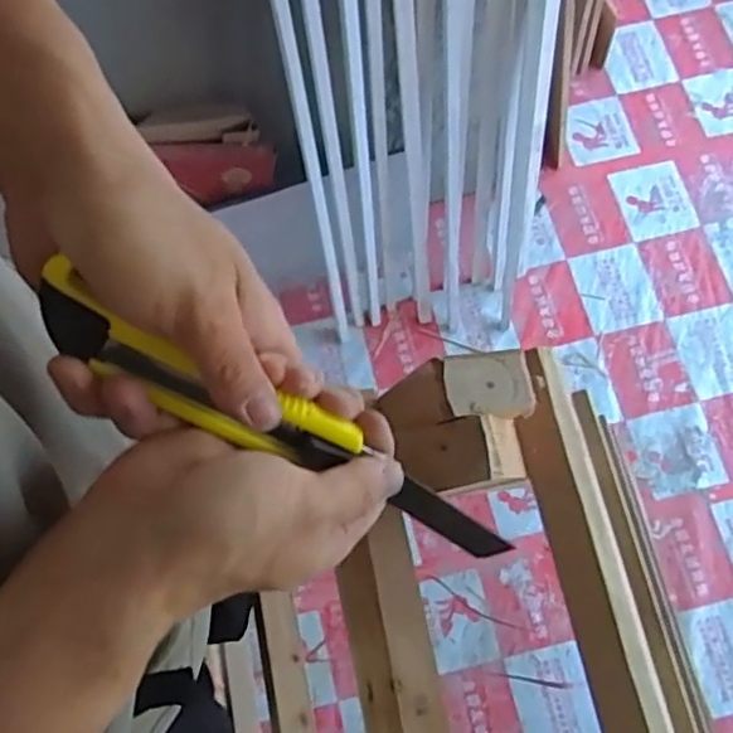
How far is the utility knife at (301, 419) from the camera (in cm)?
31.2
